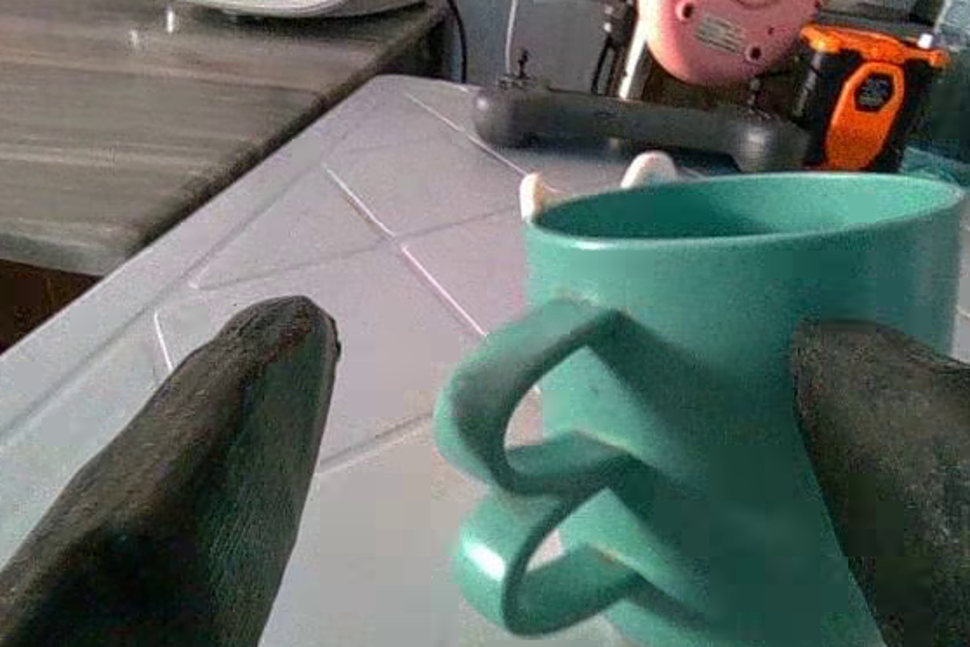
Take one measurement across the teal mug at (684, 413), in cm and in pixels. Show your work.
True size ~ 11.2 cm
Opposite edges: (634, 639), (738, 175)
Size in pixels = sqrt((738 - 634)**2 + (639 - 175)**2) = 476 px
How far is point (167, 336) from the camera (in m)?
0.242
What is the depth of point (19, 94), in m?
0.430
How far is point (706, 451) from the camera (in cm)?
11.5
